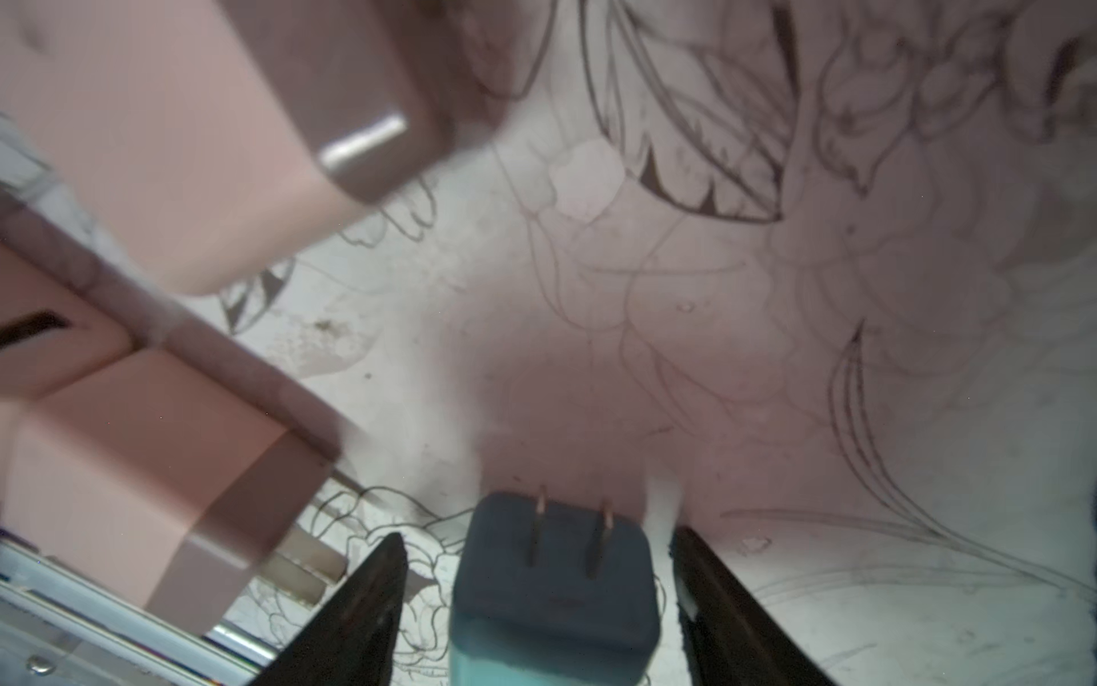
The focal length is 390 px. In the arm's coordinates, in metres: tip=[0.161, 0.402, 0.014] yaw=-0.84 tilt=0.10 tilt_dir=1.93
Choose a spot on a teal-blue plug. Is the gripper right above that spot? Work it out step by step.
Teal-blue plug: pixel (554, 620)
Going straight down, the gripper lands at: (543, 556)
Offset right in the image ≈ 0.004 m
Offset up in the image ≈ 0.013 m (measured in the arm's xy plane; from this camera angle, the point appears below the landing spot)
Image right, in the arm's axes = (cos(yaw), sin(yaw)) = (cos(-0.84), sin(-0.84)) = (0.667, -0.745)
Image up, in the arm's axes = (-sin(yaw), cos(yaw)) = (0.745, 0.667)
Move = offset right · image right + offset up · image up = 0.004 · (0.667, -0.745) + 0.013 · (0.745, 0.667) = (0.012, 0.006) m
New position = tip + move = (0.161, 0.402) + (0.012, 0.006) = (0.173, 0.408) m
Distance to move = √(0.012² + 0.006²) = 0.013 m
Lined up (within 0.02 m)? 0.013 < 0.02, so yes
